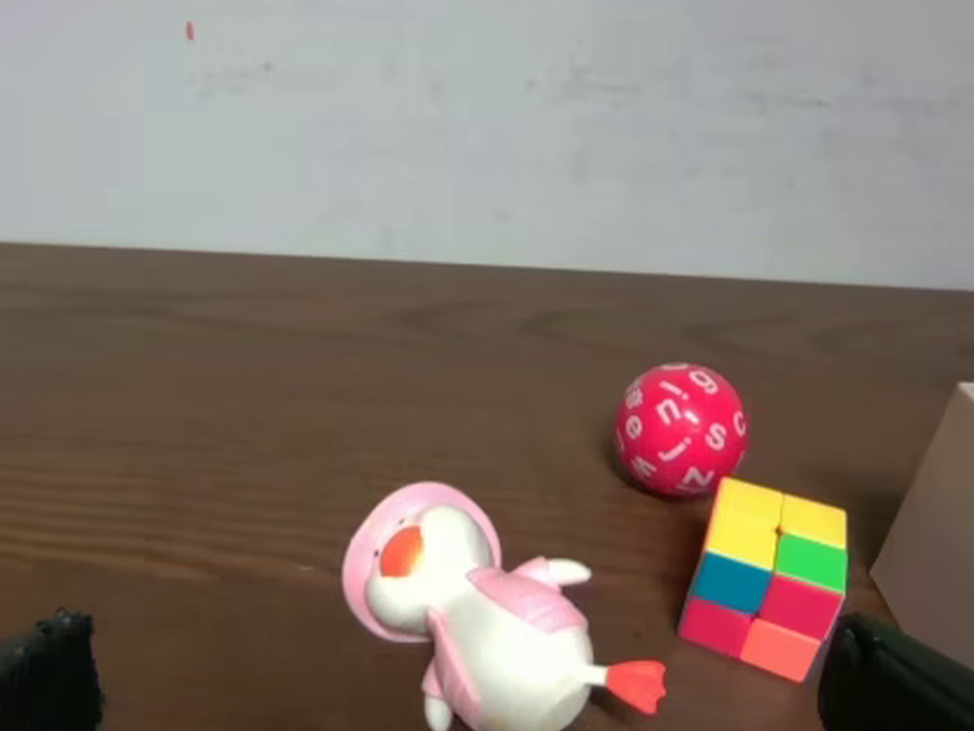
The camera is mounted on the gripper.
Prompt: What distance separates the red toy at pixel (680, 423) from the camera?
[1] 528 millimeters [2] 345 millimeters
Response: [2] 345 millimeters

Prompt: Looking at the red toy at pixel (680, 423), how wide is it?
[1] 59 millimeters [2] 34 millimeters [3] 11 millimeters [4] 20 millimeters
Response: [1] 59 millimeters

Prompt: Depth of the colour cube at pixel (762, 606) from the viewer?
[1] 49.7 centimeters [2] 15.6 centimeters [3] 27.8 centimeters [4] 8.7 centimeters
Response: [3] 27.8 centimeters

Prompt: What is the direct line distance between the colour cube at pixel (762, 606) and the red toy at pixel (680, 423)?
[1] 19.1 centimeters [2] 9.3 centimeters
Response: [2] 9.3 centimeters

